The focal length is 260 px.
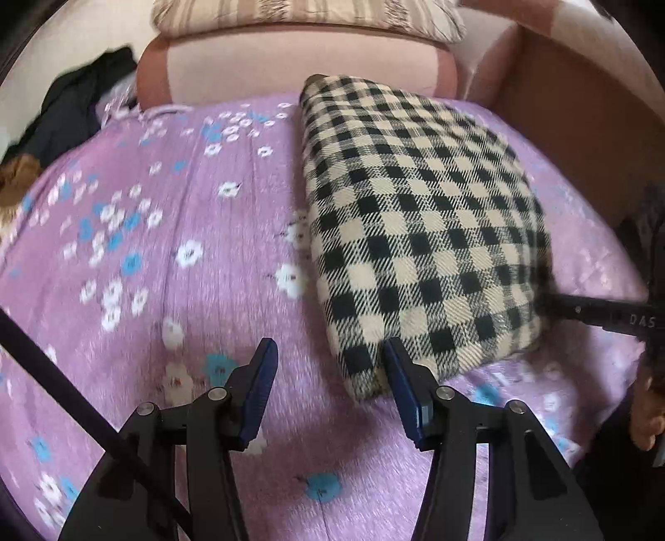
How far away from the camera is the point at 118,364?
0.435 feet

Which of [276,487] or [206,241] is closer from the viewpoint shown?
[276,487]

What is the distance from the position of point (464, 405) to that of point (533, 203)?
0.187m

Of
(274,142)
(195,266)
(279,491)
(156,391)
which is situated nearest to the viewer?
(279,491)

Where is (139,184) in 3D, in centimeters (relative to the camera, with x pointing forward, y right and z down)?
(23.7, -23.6, -11.7)

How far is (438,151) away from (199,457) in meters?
0.233

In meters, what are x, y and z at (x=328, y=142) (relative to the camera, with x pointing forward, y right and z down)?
(0.185, -0.001, -0.110)

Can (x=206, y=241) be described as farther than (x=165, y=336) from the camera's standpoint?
Yes

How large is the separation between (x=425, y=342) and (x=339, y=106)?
0.227 metres

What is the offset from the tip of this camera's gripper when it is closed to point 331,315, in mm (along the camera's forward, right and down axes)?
(-1, 1, -16)

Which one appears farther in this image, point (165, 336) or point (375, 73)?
point (375, 73)

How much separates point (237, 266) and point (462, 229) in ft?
0.525

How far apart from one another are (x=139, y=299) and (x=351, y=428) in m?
0.181

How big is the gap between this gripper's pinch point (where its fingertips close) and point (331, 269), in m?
0.041

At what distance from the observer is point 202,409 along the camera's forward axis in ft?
0.214

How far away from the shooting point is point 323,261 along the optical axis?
0.144m

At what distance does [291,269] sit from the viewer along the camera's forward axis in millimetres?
188

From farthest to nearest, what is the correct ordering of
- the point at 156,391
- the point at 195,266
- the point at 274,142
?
the point at 274,142, the point at 195,266, the point at 156,391

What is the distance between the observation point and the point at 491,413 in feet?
0.215

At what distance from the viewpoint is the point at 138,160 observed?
0.268m

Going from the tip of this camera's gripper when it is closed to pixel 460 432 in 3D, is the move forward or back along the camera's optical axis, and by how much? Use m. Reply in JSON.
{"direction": "back", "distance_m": 0.075}

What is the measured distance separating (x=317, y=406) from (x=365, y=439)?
0.118 feet

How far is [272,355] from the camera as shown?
0.110 meters

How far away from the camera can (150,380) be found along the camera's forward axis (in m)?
0.132

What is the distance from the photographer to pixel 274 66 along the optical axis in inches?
15.43

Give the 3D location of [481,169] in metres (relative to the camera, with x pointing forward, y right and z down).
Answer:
(0.170, 0.124, -0.090)

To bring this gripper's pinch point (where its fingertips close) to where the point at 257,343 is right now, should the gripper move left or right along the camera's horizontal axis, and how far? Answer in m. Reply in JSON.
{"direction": "left", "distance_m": 0.047}
